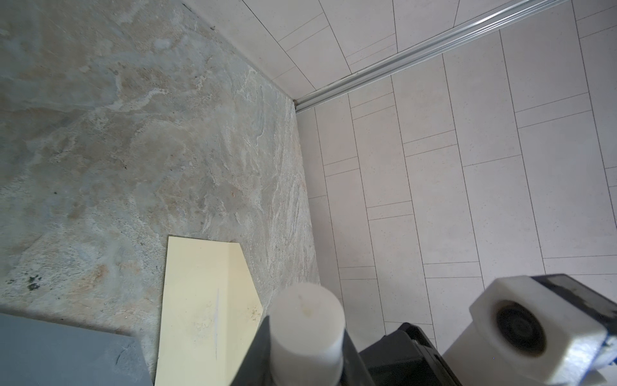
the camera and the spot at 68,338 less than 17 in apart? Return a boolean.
True
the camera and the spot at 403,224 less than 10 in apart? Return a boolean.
False
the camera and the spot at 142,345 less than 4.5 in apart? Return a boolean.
False
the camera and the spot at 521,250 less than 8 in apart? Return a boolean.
False
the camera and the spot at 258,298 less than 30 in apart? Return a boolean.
True
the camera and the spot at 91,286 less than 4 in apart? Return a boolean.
False
